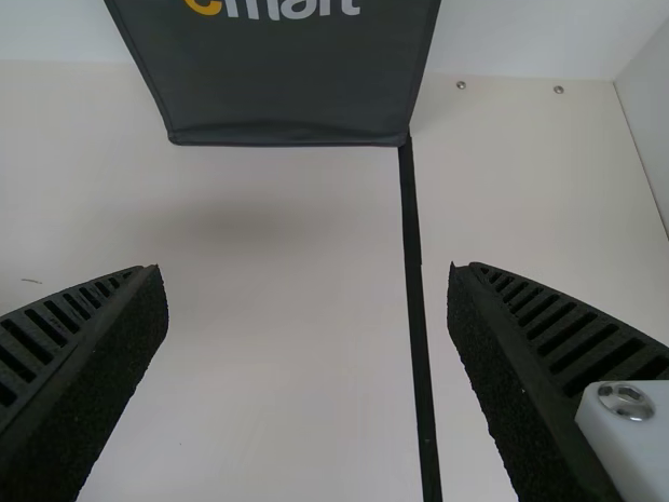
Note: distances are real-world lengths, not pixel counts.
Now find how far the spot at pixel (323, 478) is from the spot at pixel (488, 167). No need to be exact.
40 cm
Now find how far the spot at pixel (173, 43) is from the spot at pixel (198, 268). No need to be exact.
22 cm
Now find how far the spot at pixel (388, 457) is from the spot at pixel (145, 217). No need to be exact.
36 cm
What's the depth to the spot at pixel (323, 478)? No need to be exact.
38 cm
